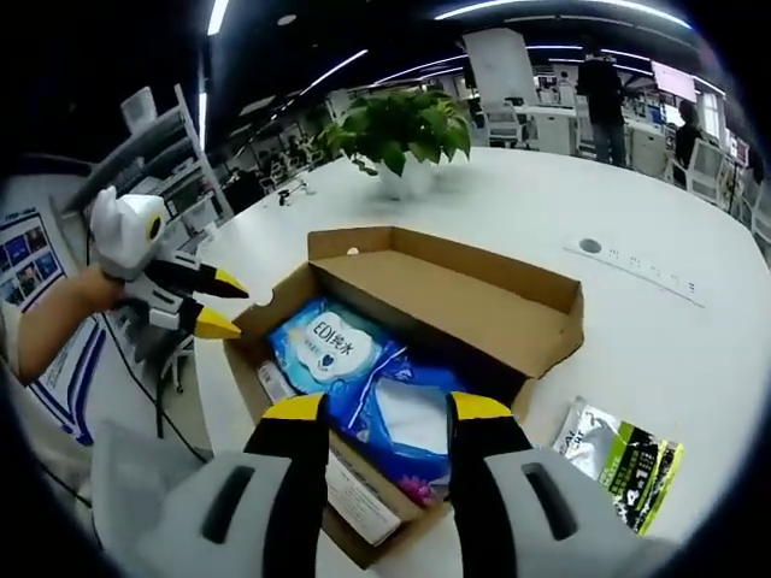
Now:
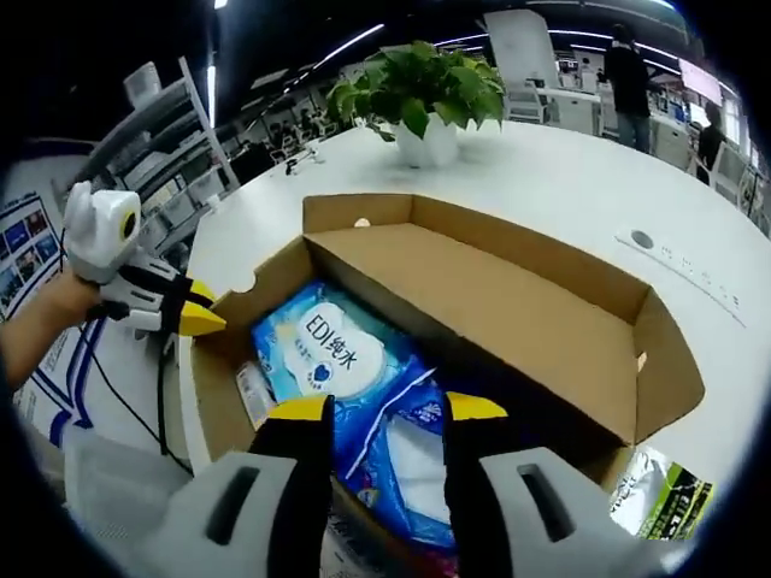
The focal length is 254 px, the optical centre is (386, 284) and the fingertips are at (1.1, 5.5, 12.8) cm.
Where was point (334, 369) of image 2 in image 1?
[337, 356]
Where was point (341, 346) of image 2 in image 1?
[341, 340]
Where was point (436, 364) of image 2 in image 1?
[407, 343]
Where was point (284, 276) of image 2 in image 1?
[295, 293]
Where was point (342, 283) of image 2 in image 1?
[340, 297]
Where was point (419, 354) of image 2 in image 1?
[397, 339]
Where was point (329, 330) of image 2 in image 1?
[331, 331]
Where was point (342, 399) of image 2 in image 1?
[344, 376]
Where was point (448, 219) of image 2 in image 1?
[420, 245]
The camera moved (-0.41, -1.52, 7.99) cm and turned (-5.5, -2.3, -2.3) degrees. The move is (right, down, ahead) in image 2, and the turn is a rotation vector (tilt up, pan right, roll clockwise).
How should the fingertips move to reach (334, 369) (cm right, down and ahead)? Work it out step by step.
In image 1: (337, 356)
Lens distortion: small
Corrected for the turn = (337, 356) rotated by (5.5, 2.3, 2.3) degrees = (346, 328)
Disparity in y = 328 - 369 = -41 px
Pixels from centre = 328 - 284 = 44 px
Depth = (focal length * move down - pixels from centre * move ahead) / disparity = (254 * (-1.52) - 44 * 7.99) / (-41) = (-386.08 - 351.56) / (-41) = -737.64 / (-41) = 18.0 cm
Right of the camera: about -3.9 cm
Down from the camera: about 6.3 cm
Offset = (right, down, depth) - fingertips = (-3.9, 6.3, 18.0) - (1.1, 5.5, 12.8) = (-5.0, 0.8, 5.2) cm
Between the fingers? no
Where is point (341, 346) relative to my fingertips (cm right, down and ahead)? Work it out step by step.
In image 1: (341, 340)
Lens distortion: small
Corrected for the turn = (341, 340) rotated by (5.5, 2.3, 2.3) degrees = (350, 313)
Disparity in y = 313 - 346 = -33 px
Pixels from centre = 313 - 284 = 29 px
Depth = (focal length * move down - pixels from centre * move ahead) / disparity = (254 * (-1.52) - 29 * 7.99) / (-33) = (-386.08 - 231.71) / (-33) = -617.79 / (-33) = 18.7 cm
Right of the camera: about -3.4 cm
Down from the camera: about 4.7 cm
Offset = (right, down, depth) - fingertips = (-3.4, 4.7, 18.7) - (1.1, 5.5, 12.8) = (-4.5, -0.8, 5.9) cm
Between the fingers? no
